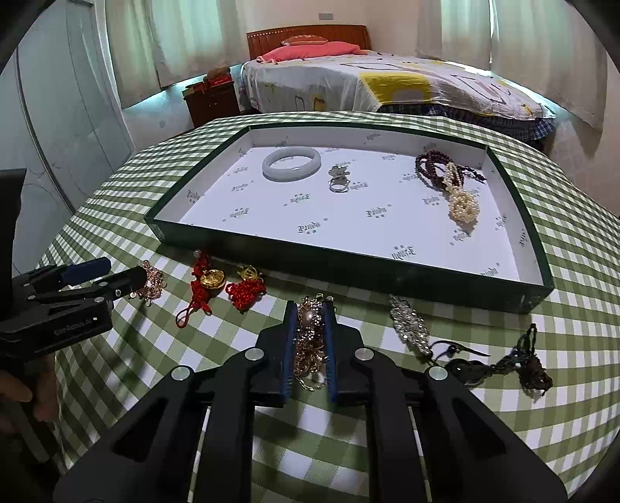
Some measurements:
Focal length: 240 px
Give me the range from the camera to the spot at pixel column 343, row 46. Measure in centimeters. 157.1 cm.
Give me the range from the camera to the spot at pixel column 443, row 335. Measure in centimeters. 12.4 cm.
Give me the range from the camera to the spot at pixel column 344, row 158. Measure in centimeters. 26.9 cm.
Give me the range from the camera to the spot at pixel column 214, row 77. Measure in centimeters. 157.0 cm.
